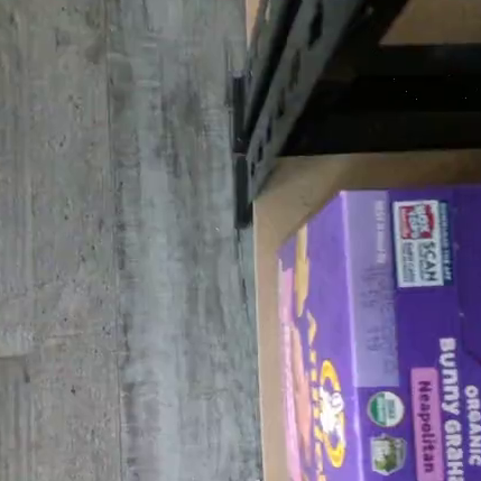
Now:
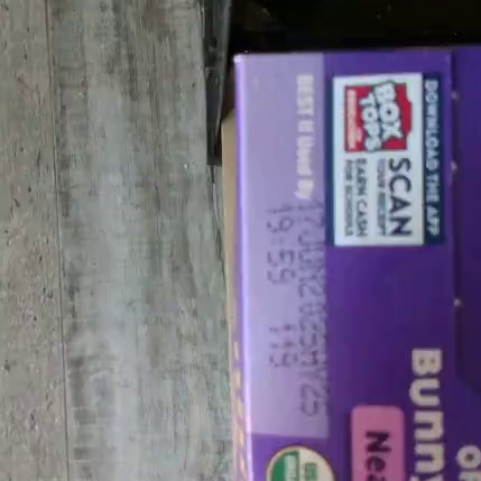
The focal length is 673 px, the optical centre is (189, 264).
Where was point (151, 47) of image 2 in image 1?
[190, 137]
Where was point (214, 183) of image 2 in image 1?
[240, 242]
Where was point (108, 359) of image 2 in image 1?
[154, 384]
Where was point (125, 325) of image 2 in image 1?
[168, 357]
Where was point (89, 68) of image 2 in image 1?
[141, 153]
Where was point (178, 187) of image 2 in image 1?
[211, 246]
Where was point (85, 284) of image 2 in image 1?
[137, 323]
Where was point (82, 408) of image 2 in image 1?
[133, 424]
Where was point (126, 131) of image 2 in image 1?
[170, 202]
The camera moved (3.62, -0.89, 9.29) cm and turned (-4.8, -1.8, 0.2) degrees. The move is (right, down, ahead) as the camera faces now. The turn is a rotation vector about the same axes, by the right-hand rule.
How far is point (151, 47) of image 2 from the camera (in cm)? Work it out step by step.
Same point in image 1: (190, 137)
Lens distortion: small
With the camera's turn undone = (190, 137) rotated by (4.8, 1.8, -0.2) degrees = (211, 77)
Shift in x = 211 - 151 = 60 px
Pixels from centre = 211 - 189 = 22 px
Depth = (focal length * move right - pixels from centre * move ahead) / shift = (673 * 3.62 - 22 * 9.29) / 60 = (2436.26 - 204.38) / 60 = 2231.88 / 60 = 37.2 cm
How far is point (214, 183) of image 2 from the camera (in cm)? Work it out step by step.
Same point in image 1: (240, 242)
Lens distortion: small
With the camera's turn undone = (240, 242) rotated by (4.8, 1.8, -0.2) degrees = (262, 185)
Shift in x = 262 - 214 = 48 px
Pixels from centre = 262 - 189 = 73 px
Depth = (focal length * move right - pixels from centre * move ahead) / shift = (673 * 3.62 - 73 * 9.29) / 48 = (2436.26 - 678.17) / 48 = 1758.09 / 48 = 36.6 cm
